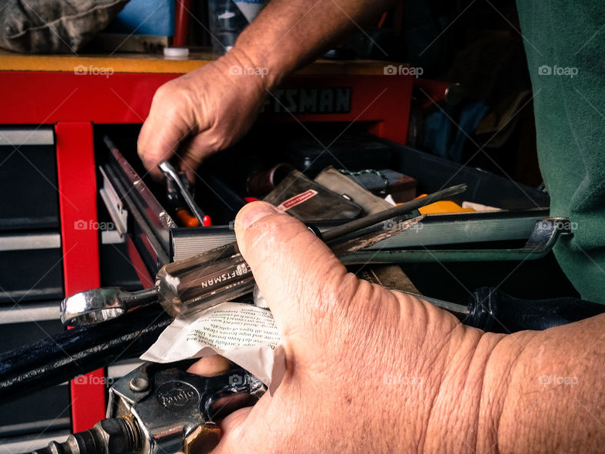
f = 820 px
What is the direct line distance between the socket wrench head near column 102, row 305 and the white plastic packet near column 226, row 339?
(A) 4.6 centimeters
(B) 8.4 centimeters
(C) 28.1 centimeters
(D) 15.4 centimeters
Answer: (B)
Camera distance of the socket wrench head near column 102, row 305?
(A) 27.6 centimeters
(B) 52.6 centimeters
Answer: (B)
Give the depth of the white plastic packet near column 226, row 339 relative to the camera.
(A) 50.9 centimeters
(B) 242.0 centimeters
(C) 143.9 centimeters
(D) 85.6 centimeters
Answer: (A)
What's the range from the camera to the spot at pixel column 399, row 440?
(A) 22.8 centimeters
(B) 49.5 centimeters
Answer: (B)
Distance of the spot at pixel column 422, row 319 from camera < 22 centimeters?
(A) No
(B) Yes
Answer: (A)
